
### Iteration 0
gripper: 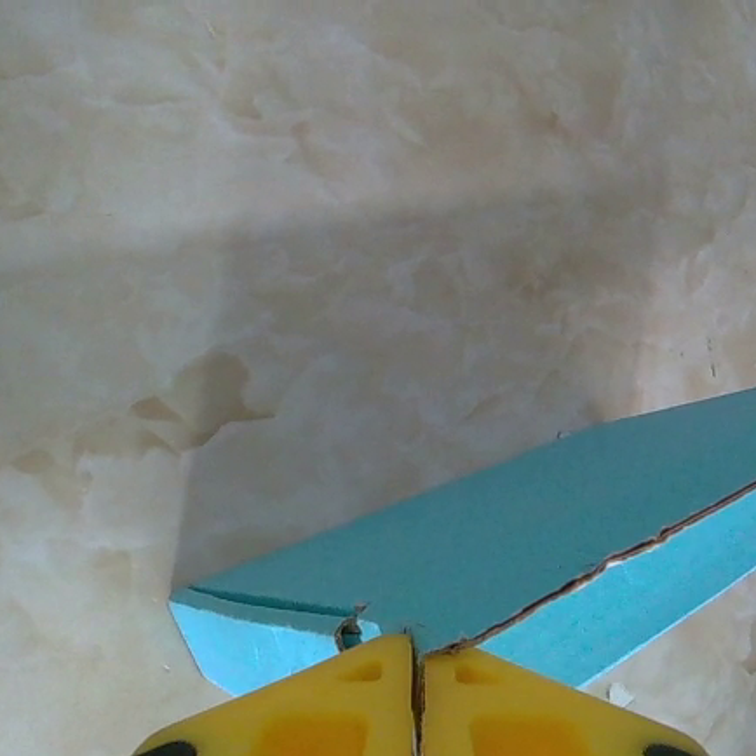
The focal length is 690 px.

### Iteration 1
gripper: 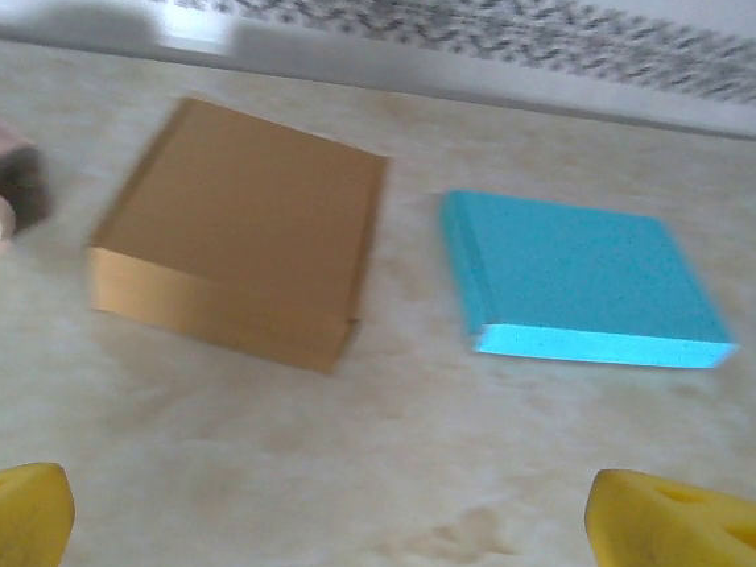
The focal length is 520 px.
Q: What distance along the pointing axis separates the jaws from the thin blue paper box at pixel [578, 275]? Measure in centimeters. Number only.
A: 27.7
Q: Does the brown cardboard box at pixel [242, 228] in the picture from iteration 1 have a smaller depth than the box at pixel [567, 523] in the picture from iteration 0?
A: no
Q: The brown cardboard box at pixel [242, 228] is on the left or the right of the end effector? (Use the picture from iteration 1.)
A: left
